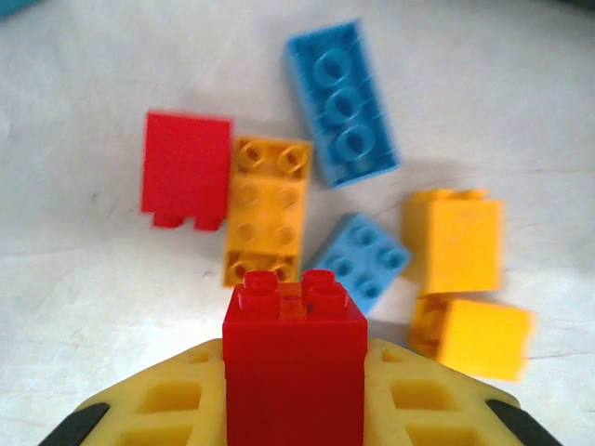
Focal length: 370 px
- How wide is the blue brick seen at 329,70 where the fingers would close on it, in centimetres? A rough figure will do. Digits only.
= 3
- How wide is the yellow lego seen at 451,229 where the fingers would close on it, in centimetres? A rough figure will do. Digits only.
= 4
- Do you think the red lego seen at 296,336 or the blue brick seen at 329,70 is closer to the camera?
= red lego
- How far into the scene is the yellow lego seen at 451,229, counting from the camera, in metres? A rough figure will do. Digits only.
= 0.15
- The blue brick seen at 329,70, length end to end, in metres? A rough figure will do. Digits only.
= 0.06
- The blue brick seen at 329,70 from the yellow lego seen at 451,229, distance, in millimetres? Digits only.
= 83
